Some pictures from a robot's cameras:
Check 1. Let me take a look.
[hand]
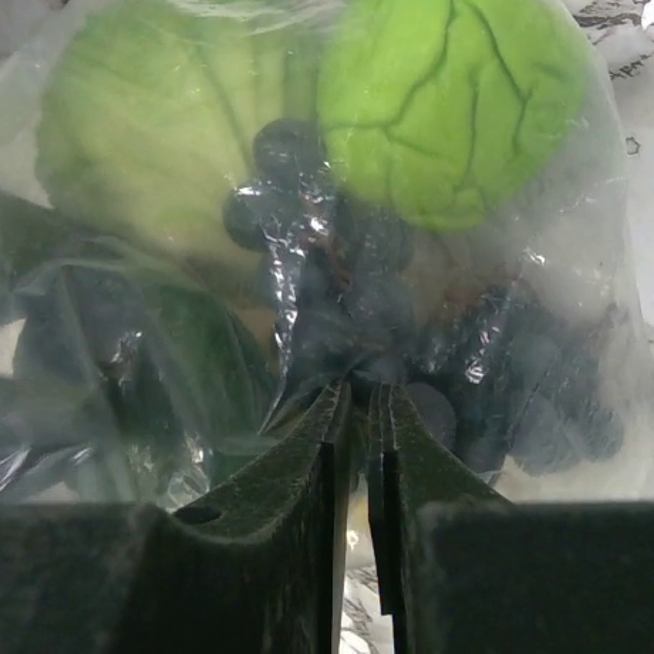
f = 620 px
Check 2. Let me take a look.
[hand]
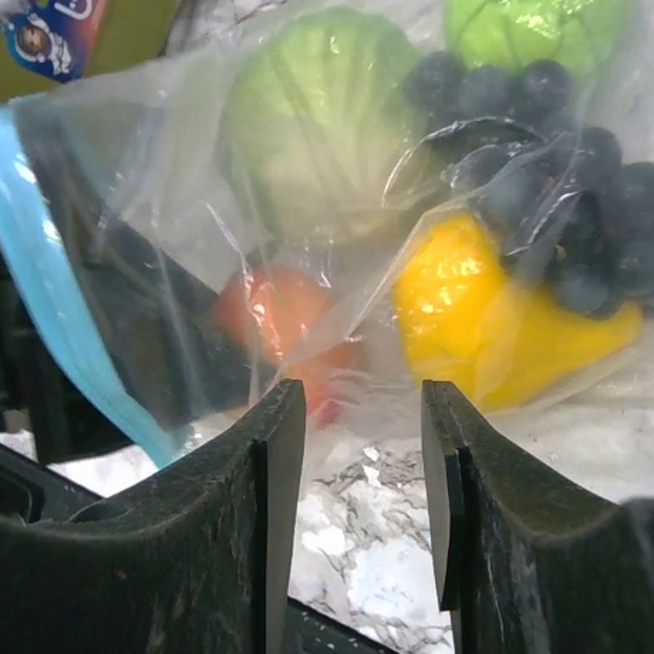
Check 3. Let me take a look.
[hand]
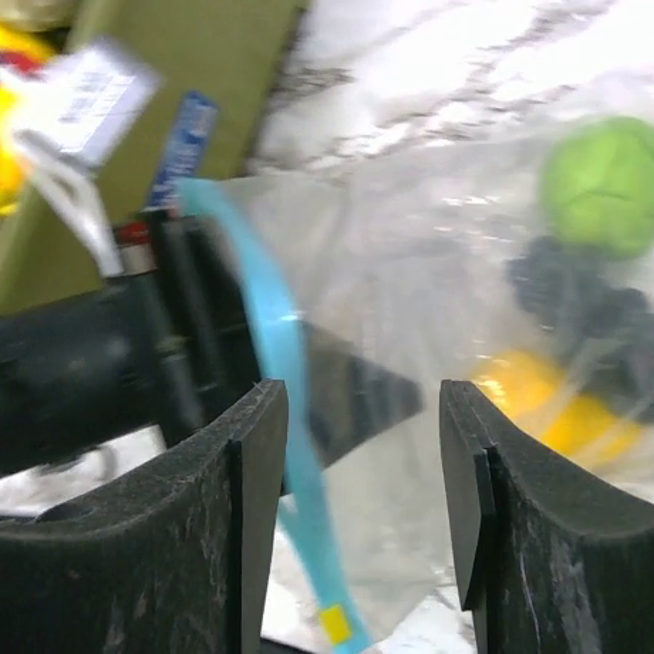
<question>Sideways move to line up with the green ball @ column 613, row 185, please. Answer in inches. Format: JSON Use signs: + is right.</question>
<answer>{"right_in": 4.3}</answer>
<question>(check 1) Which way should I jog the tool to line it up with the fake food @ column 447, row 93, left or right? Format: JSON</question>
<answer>{"answer": "right"}</answer>
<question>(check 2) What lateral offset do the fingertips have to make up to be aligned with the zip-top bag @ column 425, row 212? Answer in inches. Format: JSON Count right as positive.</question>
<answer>{"right_in": 0.7}</answer>
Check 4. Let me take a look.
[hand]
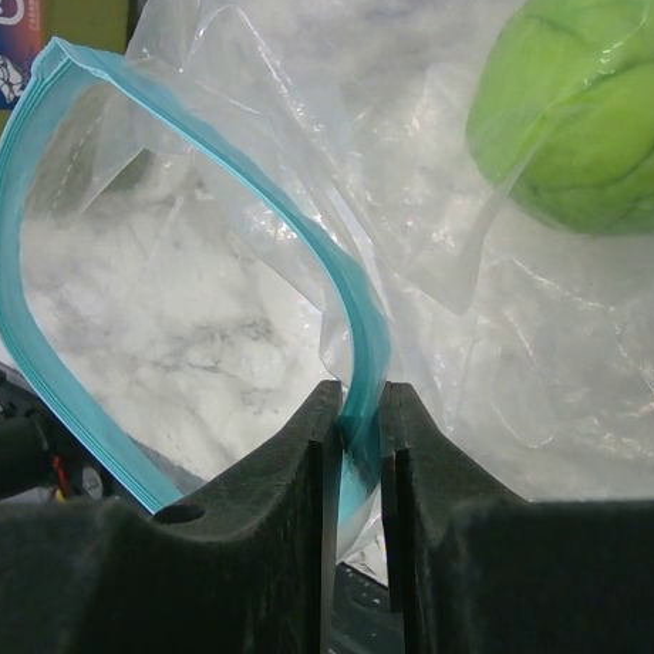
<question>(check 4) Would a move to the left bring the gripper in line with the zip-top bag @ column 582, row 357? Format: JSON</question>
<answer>{"answer": false}</answer>
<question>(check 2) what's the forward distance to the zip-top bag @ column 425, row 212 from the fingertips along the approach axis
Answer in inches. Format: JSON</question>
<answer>{"answer_in": 3.0}</answer>
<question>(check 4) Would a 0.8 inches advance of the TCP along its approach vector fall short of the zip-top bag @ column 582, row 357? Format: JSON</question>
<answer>{"answer": true}</answer>
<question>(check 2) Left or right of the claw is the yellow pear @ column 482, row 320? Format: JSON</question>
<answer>{"answer": "right"}</answer>
